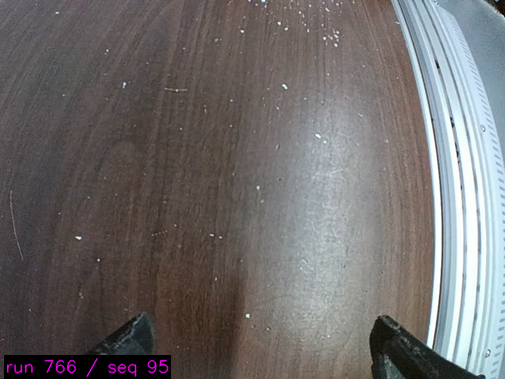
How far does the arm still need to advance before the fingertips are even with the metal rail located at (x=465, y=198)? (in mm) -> 144 mm
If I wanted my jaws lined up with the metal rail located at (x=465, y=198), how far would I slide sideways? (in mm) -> 218 mm to the right
